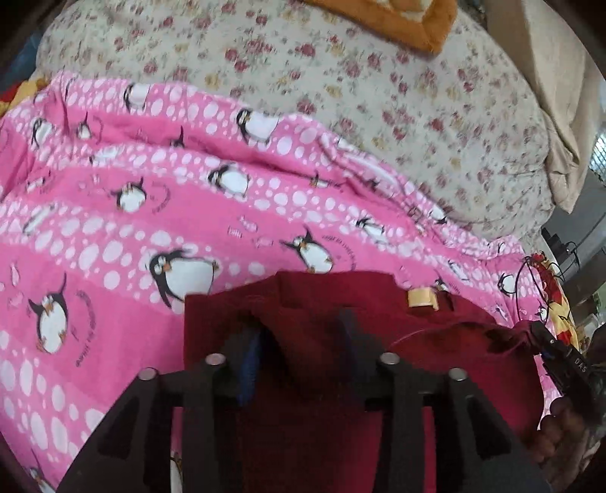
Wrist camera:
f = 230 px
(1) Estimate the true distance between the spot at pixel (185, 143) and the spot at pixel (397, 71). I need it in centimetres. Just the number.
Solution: 35.8
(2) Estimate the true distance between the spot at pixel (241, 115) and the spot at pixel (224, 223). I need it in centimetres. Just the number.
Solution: 14.1
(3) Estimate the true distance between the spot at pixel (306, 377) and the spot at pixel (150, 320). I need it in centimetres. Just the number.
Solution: 9.9
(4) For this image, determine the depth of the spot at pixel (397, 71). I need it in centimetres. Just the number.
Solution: 28.0
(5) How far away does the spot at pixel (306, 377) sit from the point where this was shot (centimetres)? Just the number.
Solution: 10.5
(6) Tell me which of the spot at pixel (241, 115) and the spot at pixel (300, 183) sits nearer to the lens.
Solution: spot at pixel (241, 115)
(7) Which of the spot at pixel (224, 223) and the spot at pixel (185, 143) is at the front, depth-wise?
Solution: spot at pixel (224, 223)
